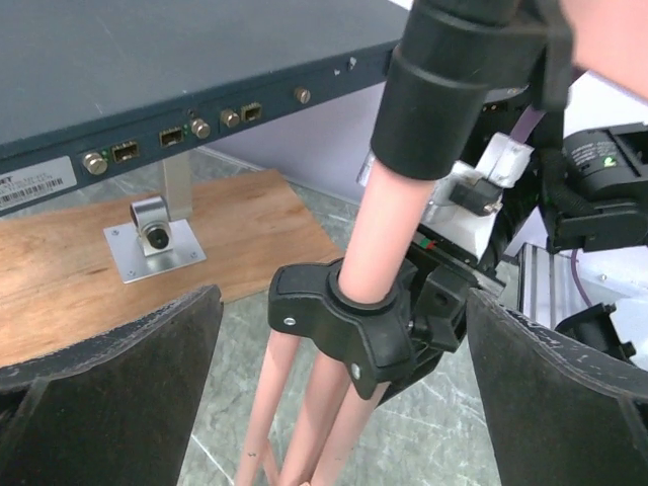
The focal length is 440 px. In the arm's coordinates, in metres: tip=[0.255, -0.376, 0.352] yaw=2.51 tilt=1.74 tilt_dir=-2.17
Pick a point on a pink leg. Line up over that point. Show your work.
Pink leg: pixel (330, 379)
Where the gripper would land: (342, 296)
Error right in the image ≈ 0.003 m
Error up in the image ≈ 0.001 m
Image right, in the arm's axes = (cos(yaw), sin(yaw)) = (cos(2.51), sin(2.51)) = (-0.807, 0.590)
Image up, in the arm's axes = (-sin(yaw), cos(yaw)) = (-0.590, -0.807)
Move = error right * image right + error up * image up = 0.003 * (-0.807, 0.590) + 0.001 * (-0.590, -0.807) = (-0.003, 0.001) m
New position = tip + move = (0.255, -0.376) + (-0.003, 0.001) = (0.252, -0.375) m
Distance to move = sqrt((-0.003)^2 + 0.001^2) = 0.003 m
Lined up before the move (within 0.02 m)? 0.003 < 0.02, so yes
